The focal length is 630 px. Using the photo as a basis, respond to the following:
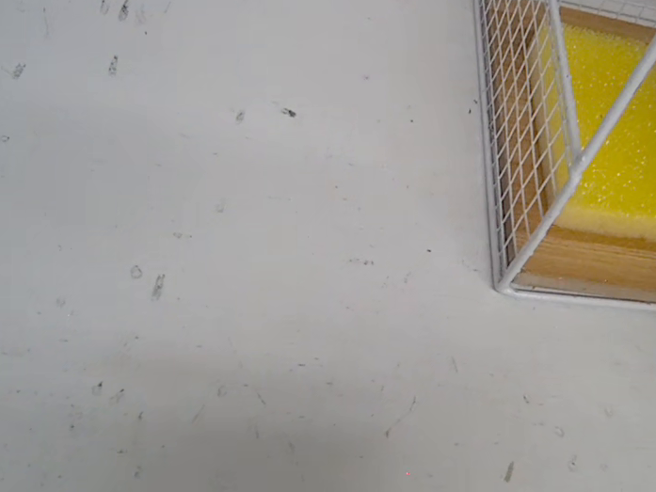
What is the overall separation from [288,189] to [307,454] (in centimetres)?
11.9

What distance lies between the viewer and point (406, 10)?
1.273ft

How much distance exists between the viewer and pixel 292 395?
25.1 centimetres

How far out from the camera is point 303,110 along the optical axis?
33.4 centimetres

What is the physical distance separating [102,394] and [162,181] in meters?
0.096

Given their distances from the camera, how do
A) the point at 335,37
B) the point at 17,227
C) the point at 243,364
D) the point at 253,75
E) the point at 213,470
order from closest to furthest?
the point at 213,470 → the point at 243,364 → the point at 17,227 → the point at 253,75 → the point at 335,37

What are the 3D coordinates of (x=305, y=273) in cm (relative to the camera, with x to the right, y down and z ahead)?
(-0.8, 1.2, 28.2)

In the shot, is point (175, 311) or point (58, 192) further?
point (58, 192)

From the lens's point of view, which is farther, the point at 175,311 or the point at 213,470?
the point at 175,311

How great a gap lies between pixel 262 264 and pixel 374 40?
6.06 inches

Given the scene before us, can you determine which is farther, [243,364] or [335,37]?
[335,37]

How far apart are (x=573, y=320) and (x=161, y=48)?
239mm

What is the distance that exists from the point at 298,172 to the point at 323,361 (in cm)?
9.3

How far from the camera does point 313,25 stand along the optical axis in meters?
0.368

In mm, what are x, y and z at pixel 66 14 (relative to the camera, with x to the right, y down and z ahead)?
(-125, -103, 348)

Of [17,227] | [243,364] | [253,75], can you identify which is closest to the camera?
[243,364]

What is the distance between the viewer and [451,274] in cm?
29.1

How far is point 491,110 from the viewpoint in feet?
1.141

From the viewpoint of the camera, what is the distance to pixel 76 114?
0.315m

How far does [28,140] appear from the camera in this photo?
30.4cm

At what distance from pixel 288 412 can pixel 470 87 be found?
206 millimetres

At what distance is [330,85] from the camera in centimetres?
34.6

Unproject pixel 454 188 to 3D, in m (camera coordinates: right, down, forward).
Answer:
(0.065, -0.026, 0.318)
